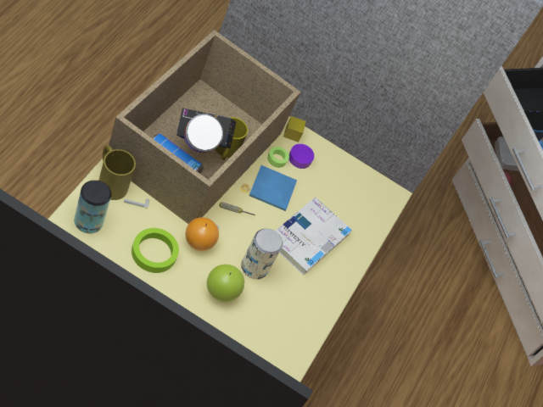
Prompt: Find the depth of the book at 310,235. Report lengths in meters. Answer in a sentence.
Response: It's 2.47 meters away.

Prompt: Estimate the distance between the camera and the can at 204,133. Report lengths in meters. Answer in a sentence.
Response: The can at 204,133 sits about 2.37 meters away.

Prompt: How much distance separates the camera from the tile at 273,187 in meters? Tell me briefly.
Response: Around 2.53 meters.

Prompt: Is pixel 191,81 nearer than 6 meters to the camera or not?
Response: yep

Prompt: Less than 3 meters from the camera: is that where pixel 284,151 is?
Response: yep

Prompt: Give an estimate of the distance between pixel 284,151 and pixel 467,166. Report lengths in meters. Tell me briefly.
Response: About 1.08 meters apart.

Prompt: What distance is pixel 158,118 from the camera at in meters? Tell me briefly.
Response: Roughly 2.56 meters.

Prompt: Estimate the camera's range to pixel 467,166. Report lengths in meters. Answer in a sentence.
Response: The camera is 3.48 meters from pixel 467,166.

